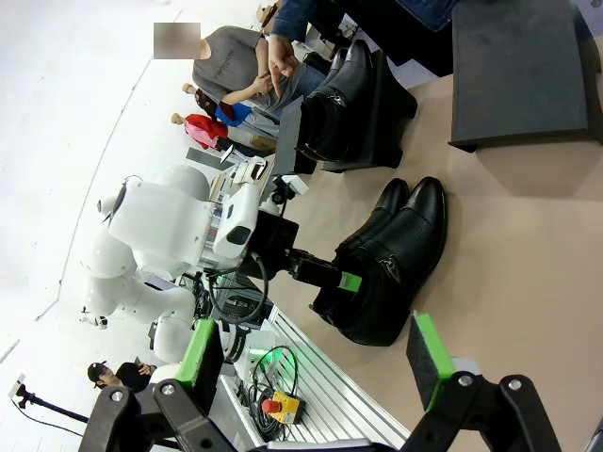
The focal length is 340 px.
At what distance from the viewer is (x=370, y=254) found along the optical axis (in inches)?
18.30

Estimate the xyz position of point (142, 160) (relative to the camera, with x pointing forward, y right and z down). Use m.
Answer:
(3.192, -1.637, -0.741)

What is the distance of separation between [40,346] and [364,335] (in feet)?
11.566

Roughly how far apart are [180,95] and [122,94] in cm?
62.1

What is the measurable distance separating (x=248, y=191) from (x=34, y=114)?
3.751 m

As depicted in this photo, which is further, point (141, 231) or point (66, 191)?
point (66, 191)

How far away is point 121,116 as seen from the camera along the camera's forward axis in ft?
9.906

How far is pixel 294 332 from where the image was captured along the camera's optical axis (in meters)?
0.764

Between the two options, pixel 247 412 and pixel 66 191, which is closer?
pixel 247 412

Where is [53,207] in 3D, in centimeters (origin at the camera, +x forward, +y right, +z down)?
(290.2, -261.1, -26.3)

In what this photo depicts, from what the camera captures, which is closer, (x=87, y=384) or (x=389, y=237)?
(x=389, y=237)

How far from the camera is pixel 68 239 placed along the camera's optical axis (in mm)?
3012

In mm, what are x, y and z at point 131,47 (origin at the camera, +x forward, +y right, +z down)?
(2909, -1801, -1954)

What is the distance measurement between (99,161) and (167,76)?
1.126 meters

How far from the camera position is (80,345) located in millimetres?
2883

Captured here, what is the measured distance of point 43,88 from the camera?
2629mm

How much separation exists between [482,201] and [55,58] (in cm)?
405.4

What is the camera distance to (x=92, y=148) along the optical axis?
2972 millimetres

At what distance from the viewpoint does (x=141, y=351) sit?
10.933 feet

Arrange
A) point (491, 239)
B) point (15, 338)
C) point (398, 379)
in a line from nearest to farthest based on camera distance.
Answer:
point (491, 239) → point (398, 379) → point (15, 338)

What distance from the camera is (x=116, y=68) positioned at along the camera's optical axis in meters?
2.896

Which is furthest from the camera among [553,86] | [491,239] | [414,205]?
[414,205]

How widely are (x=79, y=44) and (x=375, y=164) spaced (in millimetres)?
3752
